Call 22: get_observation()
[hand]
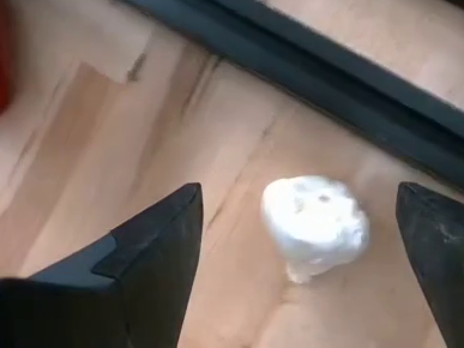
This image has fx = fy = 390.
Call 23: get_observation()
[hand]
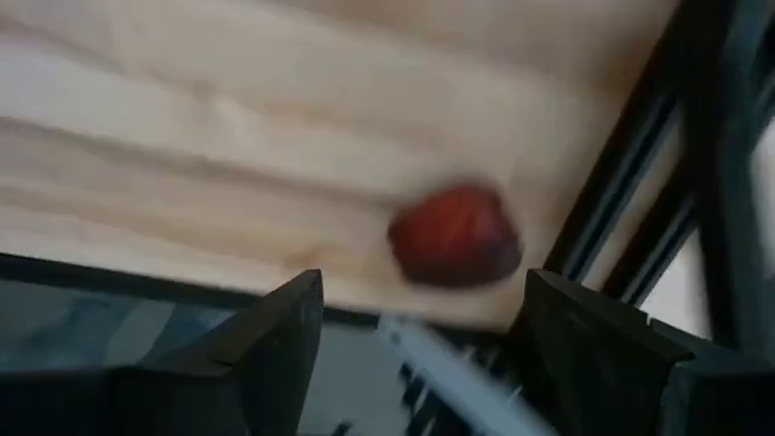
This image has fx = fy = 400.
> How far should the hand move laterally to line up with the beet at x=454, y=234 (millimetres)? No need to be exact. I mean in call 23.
right 24
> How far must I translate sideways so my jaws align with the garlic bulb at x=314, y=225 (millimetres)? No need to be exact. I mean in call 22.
right 3
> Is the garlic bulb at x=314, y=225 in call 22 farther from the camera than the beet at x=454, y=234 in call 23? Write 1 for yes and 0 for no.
0
